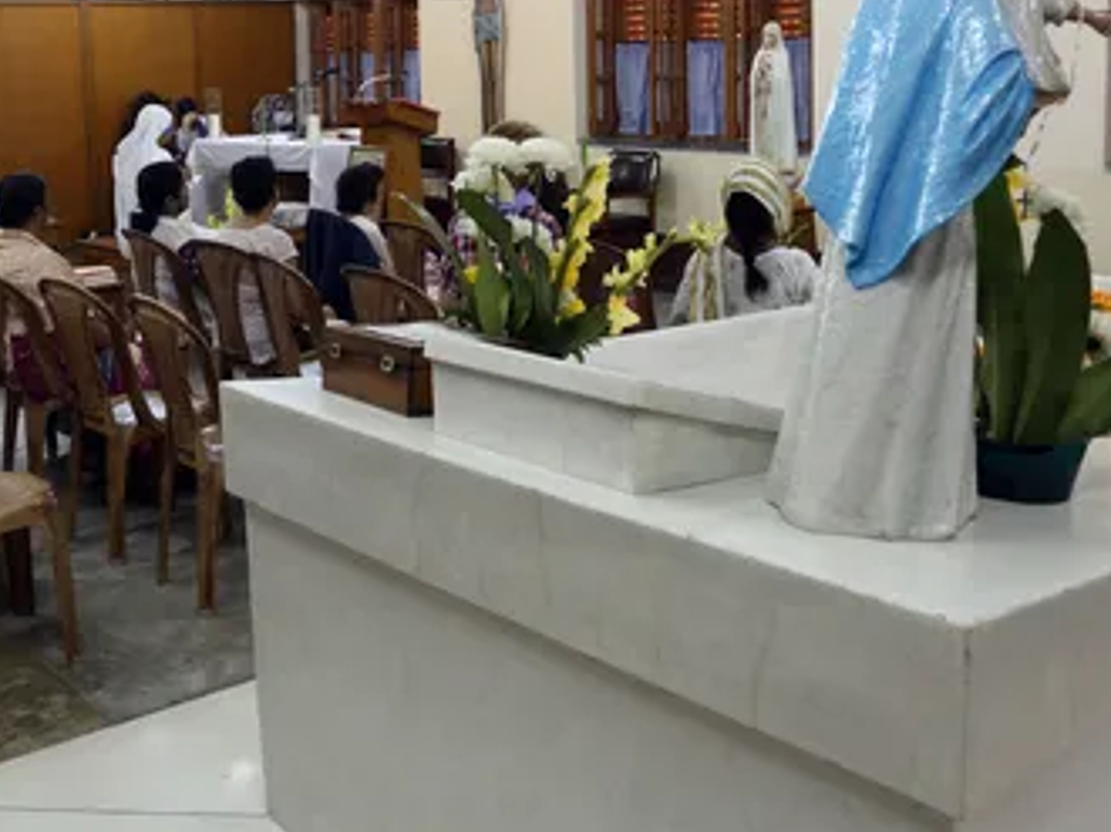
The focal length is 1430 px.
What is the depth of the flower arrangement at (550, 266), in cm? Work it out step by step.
Edge pixels: (465, 241), (689, 241)
Physical size ~ 32.4 cm
Size in the image = 689 - 465 = 224 px
Depth = focal length * physical size / size in the image = 1430 * 32.4 / 224 = 206.8 cm
